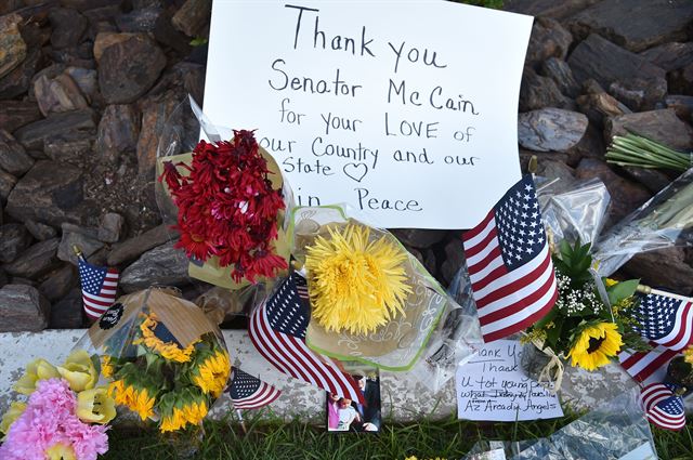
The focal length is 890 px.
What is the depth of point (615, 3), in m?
2.266
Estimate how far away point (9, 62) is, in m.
1.977
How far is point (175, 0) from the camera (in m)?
2.110
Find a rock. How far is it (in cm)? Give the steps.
Position in the image: (609, 63)
Endpoints: (570, 56), (665, 73)
Apparent span = sqrt((665 - 570)^2 + (73 - 56)^2) = 97 px
True span: about 23.6 cm
Depth = focal length * true span / apparent span = 890 * 23.6 / 97 = 216.5 cm
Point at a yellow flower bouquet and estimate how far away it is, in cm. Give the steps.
Position in the image: (363, 290)
Endpoints: (296, 208), (417, 359)
Apparent span = sqrt((417 - 296)^2 + (359 - 208)^2) = 193 px
True span: about 32.1 cm
Depth = focal length * true span / apparent span = 890 * 32.1 / 193 = 148.0 cm
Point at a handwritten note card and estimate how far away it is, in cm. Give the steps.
Position in the image: (501, 388)
Endpoints: (457, 369), (562, 412)
Apparent span = sqrt((562 - 457)^2 + (412 - 369)^2) = 113 px
True span: about 23.2 cm
Depth = focal length * true span / apparent span = 890 * 23.2 / 113 = 182.7 cm
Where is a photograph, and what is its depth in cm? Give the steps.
Position in the image: (354, 408)
Endpoints: (340, 431), (377, 369)
Apparent span = sqrt((377 - 340)^2 + (431 - 369)^2) = 72 px
True span: about 14.2 cm
Depth = focal length * true span / apparent span = 890 * 14.2 / 72 = 175.5 cm
